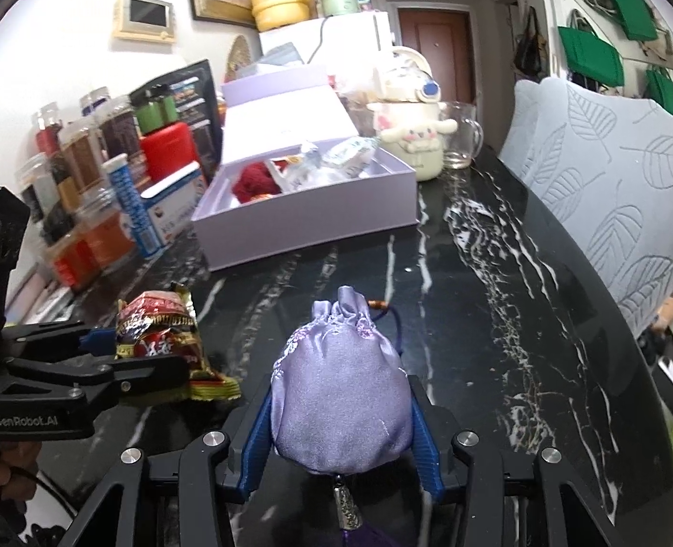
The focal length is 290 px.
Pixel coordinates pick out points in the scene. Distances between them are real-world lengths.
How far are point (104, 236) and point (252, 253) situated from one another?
0.774ft

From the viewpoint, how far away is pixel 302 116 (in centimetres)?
47.4

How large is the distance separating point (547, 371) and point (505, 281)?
3.46 inches

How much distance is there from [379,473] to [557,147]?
0.546 m

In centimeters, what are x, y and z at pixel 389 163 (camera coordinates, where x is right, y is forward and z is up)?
(6.3, 33.4, 13.3)

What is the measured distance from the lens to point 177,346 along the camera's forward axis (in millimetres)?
136

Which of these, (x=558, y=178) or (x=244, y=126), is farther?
(x=244, y=126)

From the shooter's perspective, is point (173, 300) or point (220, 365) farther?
point (220, 365)

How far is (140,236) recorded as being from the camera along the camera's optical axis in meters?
0.317

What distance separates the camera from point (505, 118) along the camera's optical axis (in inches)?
98.71

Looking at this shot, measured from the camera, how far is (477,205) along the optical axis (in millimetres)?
322

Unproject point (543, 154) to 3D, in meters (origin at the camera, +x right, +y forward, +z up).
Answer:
(0.372, 0.408, 0.229)

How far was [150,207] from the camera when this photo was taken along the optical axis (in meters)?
0.329

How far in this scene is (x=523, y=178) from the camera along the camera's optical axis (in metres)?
0.468

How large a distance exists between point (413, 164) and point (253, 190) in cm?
20.9

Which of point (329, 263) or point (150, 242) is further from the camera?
point (150, 242)

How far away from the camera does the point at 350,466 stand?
0.078m
